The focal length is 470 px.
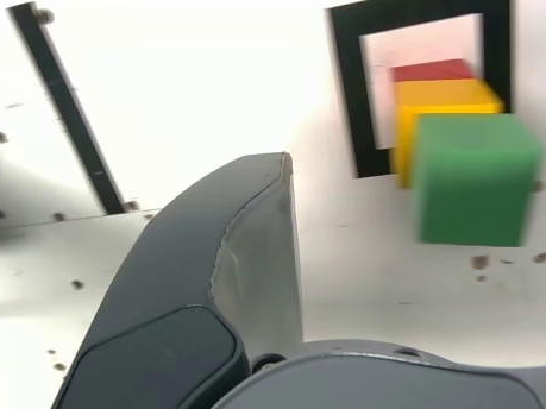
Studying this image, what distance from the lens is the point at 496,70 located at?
254mm

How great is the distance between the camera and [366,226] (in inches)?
12.53

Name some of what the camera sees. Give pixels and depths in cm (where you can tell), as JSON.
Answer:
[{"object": "green cube", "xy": [472, 177]}, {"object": "yellow cube", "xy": [445, 99], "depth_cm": 20.2}]

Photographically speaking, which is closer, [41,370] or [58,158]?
[58,158]

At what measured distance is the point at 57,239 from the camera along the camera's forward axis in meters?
0.373

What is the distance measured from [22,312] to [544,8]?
18.13 inches

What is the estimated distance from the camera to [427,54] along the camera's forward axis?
25.6 cm

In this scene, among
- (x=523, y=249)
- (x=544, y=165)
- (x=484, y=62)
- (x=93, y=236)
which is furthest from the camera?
(x=93, y=236)

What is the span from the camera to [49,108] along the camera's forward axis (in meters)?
0.315

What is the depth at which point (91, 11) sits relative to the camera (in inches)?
10.93

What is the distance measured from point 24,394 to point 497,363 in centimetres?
46.2

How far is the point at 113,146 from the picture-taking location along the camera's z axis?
1.055ft

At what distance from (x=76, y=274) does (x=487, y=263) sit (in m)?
0.320

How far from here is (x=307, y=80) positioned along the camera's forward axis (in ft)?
0.904

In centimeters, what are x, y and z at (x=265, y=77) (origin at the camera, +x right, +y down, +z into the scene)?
(-0.4, -7.6, 27.9)

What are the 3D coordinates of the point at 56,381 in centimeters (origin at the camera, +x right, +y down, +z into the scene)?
(-21.6, 17.7, 46.9)

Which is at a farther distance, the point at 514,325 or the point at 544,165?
the point at 514,325
